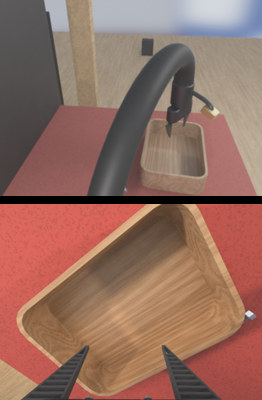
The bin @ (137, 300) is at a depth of 25.4cm.
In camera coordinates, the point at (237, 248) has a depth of 22.4cm.
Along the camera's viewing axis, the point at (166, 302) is 25.5cm out.
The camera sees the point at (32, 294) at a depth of 25.6cm.
